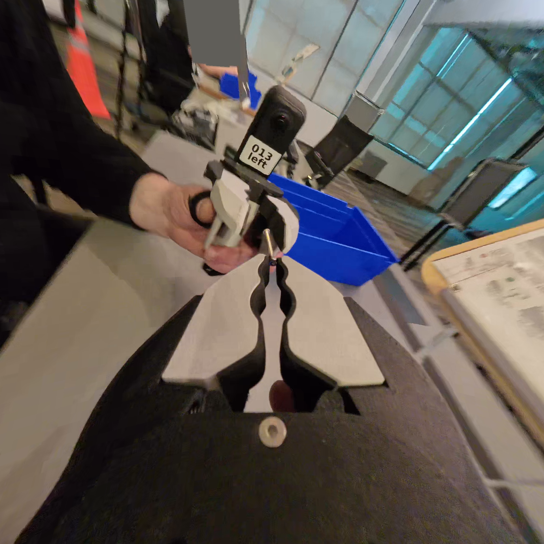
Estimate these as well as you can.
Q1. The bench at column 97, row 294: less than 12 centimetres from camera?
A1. no

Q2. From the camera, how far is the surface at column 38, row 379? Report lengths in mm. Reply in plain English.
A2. The surface at column 38, row 379 lies at roughly 198 millimetres from the camera.

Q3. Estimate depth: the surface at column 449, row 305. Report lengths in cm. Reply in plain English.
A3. Relative to the camera, the surface at column 449, row 305 sits at a depth of 27.5 centimetres.

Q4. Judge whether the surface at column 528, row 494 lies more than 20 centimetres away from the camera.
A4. yes

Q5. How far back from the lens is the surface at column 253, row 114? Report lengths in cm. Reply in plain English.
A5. In this image, the depth of the surface at column 253, row 114 is roughly 166.1 centimetres.

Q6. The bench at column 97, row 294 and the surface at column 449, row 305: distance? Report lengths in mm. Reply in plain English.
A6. Taking depth into account, the bench at column 97, row 294 and the surface at column 449, row 305 are 418 millimetres apart.

